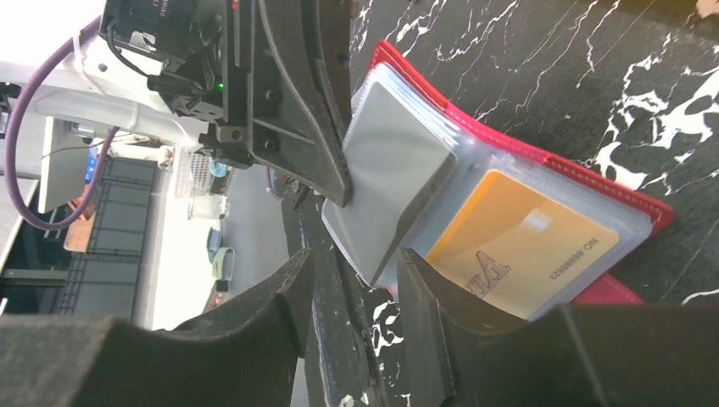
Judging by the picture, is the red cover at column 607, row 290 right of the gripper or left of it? Right.
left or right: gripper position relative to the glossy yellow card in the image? Left.
